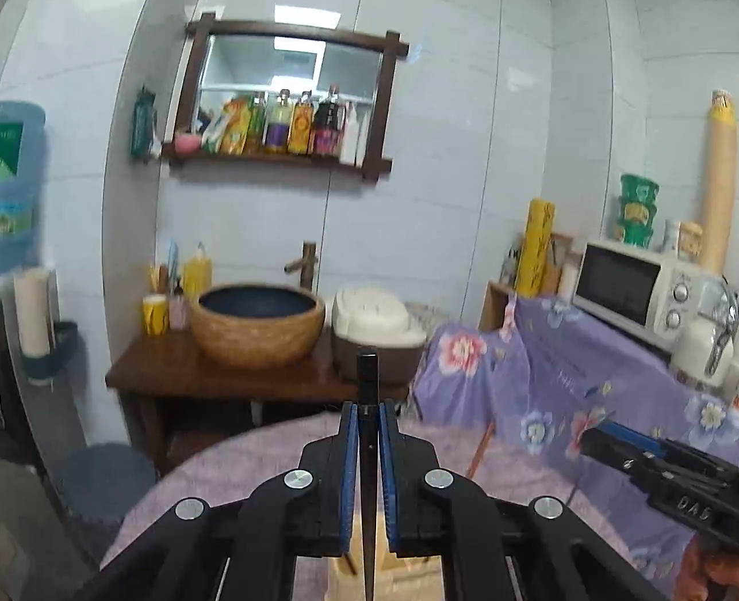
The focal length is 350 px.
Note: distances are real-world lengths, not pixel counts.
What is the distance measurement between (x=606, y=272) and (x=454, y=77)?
892 millimetres

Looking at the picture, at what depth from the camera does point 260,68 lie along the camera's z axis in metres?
0.979

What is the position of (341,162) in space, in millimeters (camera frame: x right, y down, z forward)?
(-88, -437, 1058)

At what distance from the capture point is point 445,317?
121.0 cm

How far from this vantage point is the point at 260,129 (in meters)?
0.975

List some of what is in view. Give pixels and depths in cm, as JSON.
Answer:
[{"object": "dark chopstick", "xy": [368, 486], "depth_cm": 11.7}]

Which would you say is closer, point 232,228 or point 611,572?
point 611,572

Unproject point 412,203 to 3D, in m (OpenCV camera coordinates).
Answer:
(0.156, -0.352, 1.242)

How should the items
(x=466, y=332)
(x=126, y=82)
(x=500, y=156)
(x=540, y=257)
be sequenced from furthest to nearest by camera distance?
(x=500, y=156) → (x=540, y=257) → (x=466, y=332) → (x=126, y=82)

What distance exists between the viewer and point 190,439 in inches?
34.83

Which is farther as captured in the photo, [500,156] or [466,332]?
[500,156]

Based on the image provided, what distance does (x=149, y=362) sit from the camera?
2.579ft

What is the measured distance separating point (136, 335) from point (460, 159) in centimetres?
127.4

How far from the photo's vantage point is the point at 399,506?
0.070m

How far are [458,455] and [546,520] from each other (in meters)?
0.626

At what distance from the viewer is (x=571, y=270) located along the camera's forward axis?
3.576ft

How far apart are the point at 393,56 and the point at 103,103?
92.9cm

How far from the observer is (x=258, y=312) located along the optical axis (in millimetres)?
1059
